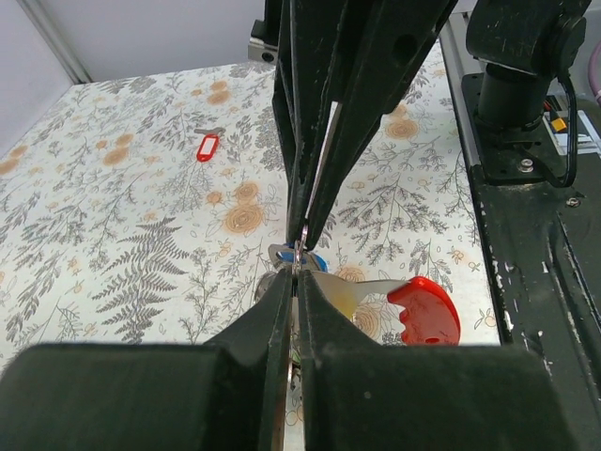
The sideways correction needed to align the end effector with the red tag at column 209, row 145 is 12.1 cm left.
The red tag at column 209, row 145 has a depth from the camera of 49.3 cm.
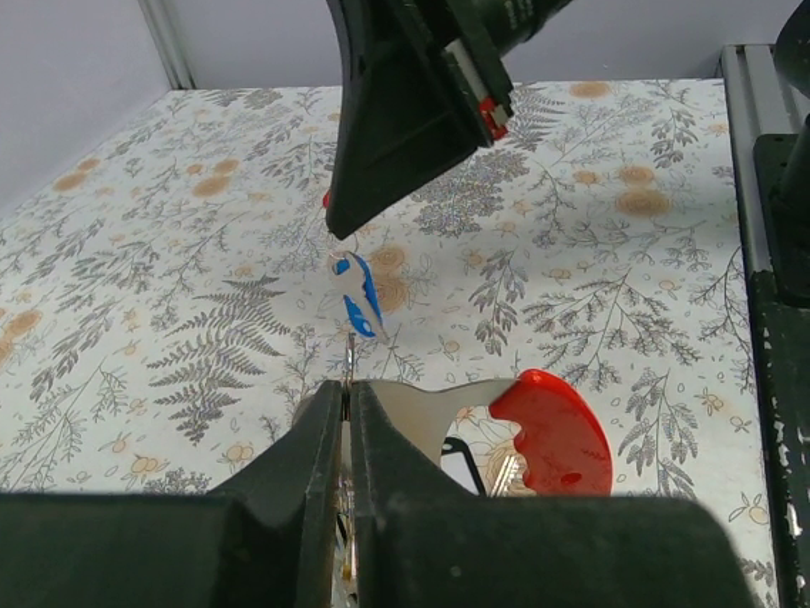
The sideways correction needed to align the end effector with the red grip at column 561, row 442 is 6.5 cm right.
The red grip at column 561, row 442 has a depth from the camera of 16.6 cm.
